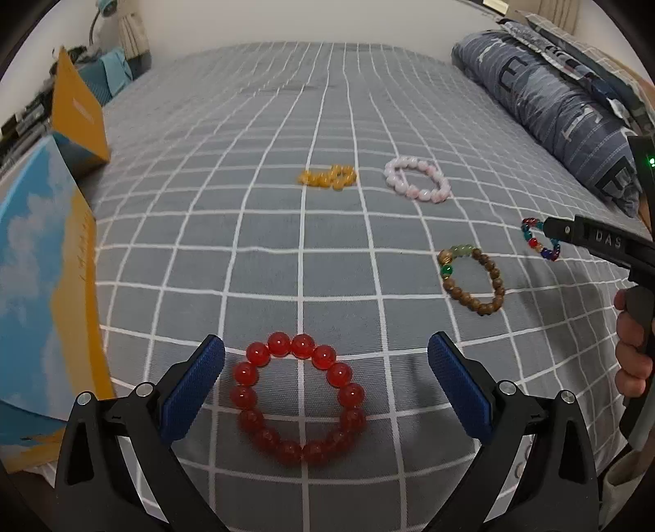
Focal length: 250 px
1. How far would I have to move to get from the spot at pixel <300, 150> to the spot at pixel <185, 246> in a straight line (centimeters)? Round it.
16 cm
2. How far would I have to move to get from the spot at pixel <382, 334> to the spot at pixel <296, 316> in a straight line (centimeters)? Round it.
5 cm
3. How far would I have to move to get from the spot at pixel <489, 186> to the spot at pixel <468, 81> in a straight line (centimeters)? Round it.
83 cm
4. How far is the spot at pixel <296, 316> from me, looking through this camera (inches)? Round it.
6 in
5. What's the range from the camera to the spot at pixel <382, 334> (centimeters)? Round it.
14 cm
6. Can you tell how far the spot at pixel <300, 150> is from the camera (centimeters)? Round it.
26 cm
